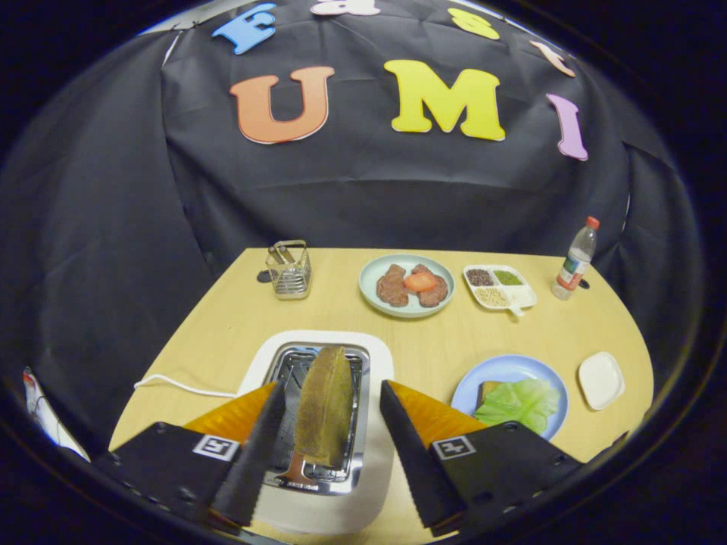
Which is nearest the camera out of pixel (x=246, y=179) and pixel (x=408, y=403)? Format: JSON
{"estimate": "pixel (x=408, y=403)"}
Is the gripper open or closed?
The gripper is open.
For pixel (x=500, y=132) and pixel (x=528, y=380), which is farther from the camera? Format: JSON
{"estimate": "pixel (x=500, y=132)"}
what is distance of the blue round plate at (x=508, y=369) to the camera
Answer in cm. Round it. Format: JSON
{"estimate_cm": 30}
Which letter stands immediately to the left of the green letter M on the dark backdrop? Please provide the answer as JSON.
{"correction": "The letter M is yellow, not green.", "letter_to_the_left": "U"}
Given pixel (x=333, y=171) and the brown toasted bread slice at (x=325, y=405), return the one closer to the camera. Format: JSON
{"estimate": "brown toasted bread slice at (x=325, y=405)"}
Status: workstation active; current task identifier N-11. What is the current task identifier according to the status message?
The current task identifier is N-11.
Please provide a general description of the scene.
A light wooden table holds a white appliance with a metal top, plates of food, a divided dish, a wire basket and a plastic bottle. Behind it hangs a dark cloth decorated with large colourful letters. A slice of bread is visible between the two gripper fingers in the foreground.
